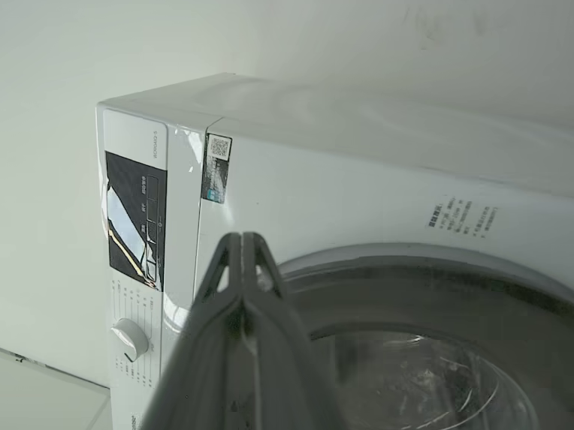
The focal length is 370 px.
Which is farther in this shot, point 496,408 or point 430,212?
point 496,408

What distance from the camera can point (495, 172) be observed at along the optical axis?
34.5 cm

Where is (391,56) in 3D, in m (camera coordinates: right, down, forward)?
(0.219, -0.338, 0.829)

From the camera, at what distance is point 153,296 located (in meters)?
0.43

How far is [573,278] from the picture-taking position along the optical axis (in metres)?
0.34

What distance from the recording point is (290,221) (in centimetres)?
35.4

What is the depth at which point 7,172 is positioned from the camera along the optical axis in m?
1.01

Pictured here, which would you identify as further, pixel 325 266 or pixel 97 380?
pixel 97 380

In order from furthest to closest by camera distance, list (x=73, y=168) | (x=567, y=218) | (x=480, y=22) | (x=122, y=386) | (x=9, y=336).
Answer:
(x=9, y=336) > (x=73, y=168) > (x=480, y=22) > (x=122, y=386) > (x=567, y=218)

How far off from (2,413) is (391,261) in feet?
4.83

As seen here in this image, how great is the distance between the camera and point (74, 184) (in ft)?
3.29

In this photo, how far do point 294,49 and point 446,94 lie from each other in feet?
1.12

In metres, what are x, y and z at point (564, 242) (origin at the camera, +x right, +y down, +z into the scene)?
(0.223, 0.022, 0.325)

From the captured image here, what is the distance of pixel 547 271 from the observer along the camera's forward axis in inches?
13.32

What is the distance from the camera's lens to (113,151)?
14.63 inches

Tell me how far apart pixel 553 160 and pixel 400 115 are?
189 mm

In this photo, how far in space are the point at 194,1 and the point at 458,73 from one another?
1.936 feet

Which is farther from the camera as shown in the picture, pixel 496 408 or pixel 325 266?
pixel 496 408

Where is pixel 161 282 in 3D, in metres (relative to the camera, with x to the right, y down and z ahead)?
(-0.149, 0.080, 0.421)

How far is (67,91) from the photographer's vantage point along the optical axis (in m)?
0.91

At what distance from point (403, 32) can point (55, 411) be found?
154.2 cm

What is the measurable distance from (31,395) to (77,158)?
2.998 ft

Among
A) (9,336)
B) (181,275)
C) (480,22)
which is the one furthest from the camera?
(9,336)
